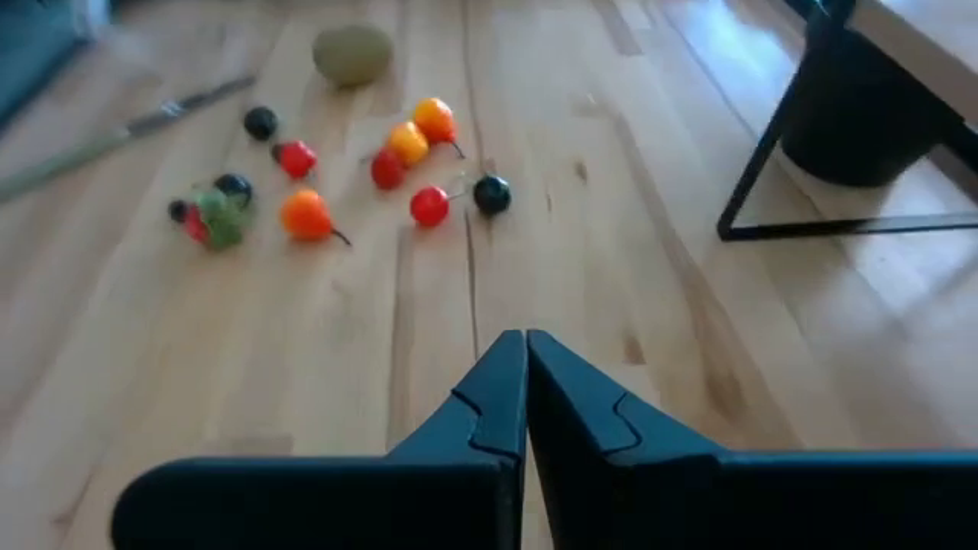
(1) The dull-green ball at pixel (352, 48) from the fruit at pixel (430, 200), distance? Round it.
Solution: Best guess: 7 in.
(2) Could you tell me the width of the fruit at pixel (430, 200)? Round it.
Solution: 1 in
